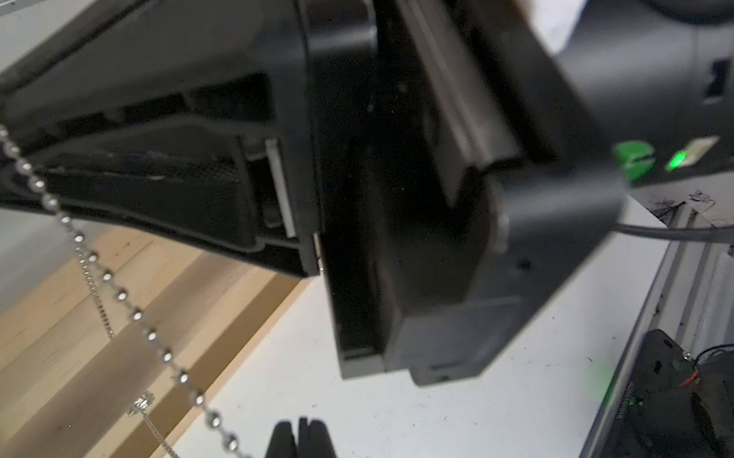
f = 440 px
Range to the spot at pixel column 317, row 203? Around 78 mm.
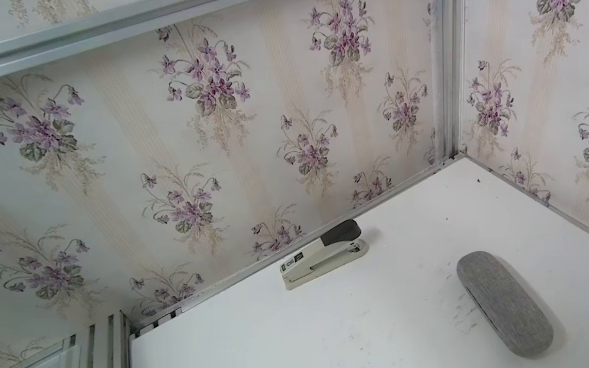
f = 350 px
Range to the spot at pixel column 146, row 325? Around 698 mm.
